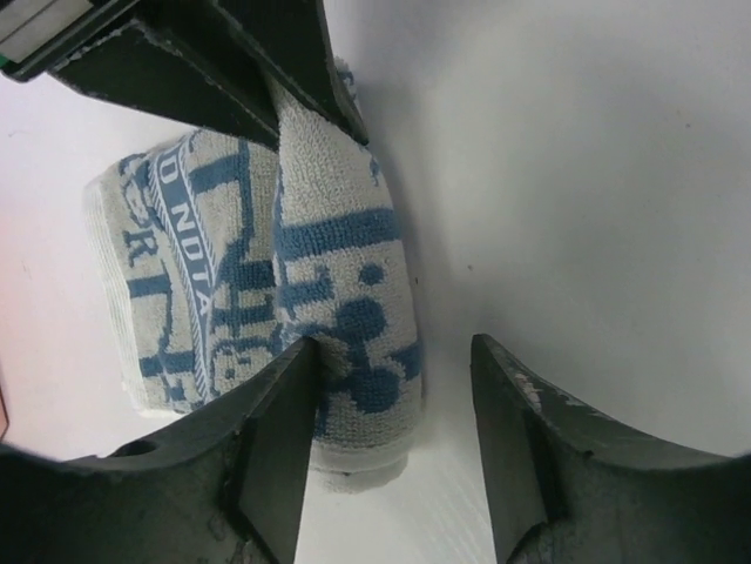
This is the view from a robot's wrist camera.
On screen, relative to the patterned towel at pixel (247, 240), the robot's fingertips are lower.
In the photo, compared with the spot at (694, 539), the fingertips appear higher.
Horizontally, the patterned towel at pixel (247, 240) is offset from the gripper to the left.
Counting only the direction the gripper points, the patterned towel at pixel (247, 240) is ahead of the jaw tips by 5 cm.
